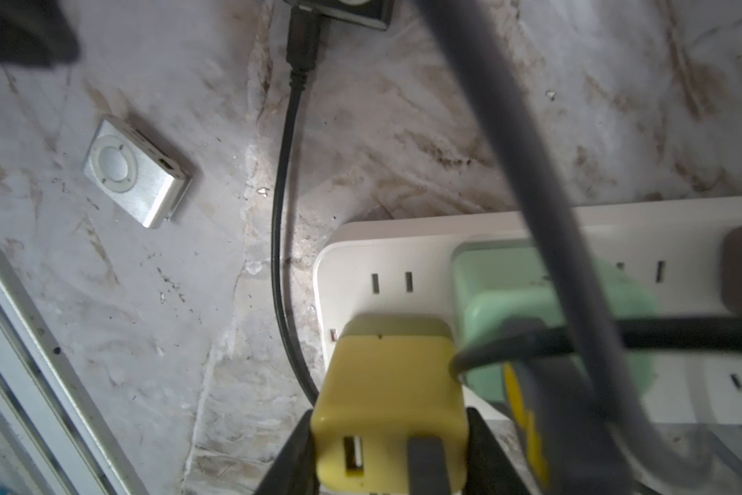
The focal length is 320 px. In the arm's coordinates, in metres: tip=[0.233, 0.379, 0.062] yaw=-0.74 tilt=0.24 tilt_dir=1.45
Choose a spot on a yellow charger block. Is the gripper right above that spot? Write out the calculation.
Yellow charger block: pixel (389, 395)
Going straight down, the gripper lands at: (393, 426)
Error right in the picture ≈ 0.001 m
Error up in the picture ≈ 0.018 m
Picture right, in the arm's axes = (cos(yaw), sin(yaw)) = (cos(-0.74), sin(-0.74)) = (0.738, -0.674)
Picture up, in the arm's axes = (-sin(yaw), cos(yaw)) = (0.674, 0.738)
Move = error right × picture right + error up × picture up = 0.001 × (0.738, -0.674) + 0.018 × (0.674, 0.738) = (0.013, 0.013) m
New position = tip + move = (0.233, 0.379) + (0.013, 0.013) = (0.246, 0.392) m
Distance to move = √(0.013² + 0.013²) = 0.018 m
Lined up (within 0.02 m)? 0.018 < 0.02, so yes
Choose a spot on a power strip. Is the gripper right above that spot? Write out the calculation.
Power strip: pixel (383, 263)
Going straight down, the gripper lands at: (393, 426)
Error right in the picture ≈ -0.007 m
Error up in the picture ≈ 0.039 m
Picture right, in the arm's axes = (cos(yaw), sin(yaw)) = (cos(-0.74), sin(-0.74)) = (0.738, -0.674)
Picture up, in the arm's axes = (-sin(yaw), cos(yaw)) = (0.674, 0.738)
Move = error right × picture right + error up × picture up = -0.007 × (0.738, -0.674) + 0.039 × (0.674, 0.738) = (0.021, 0.034) m
New position = tip + move = (0.233, 0.379) + (0.021, 0.034) = (0.254, 0.413) m
Distance to move = √(0.021² + 0.034²) = 0.040 m
Lined up (within 0.02 m)? 0.040 ≥ 0.02, so no
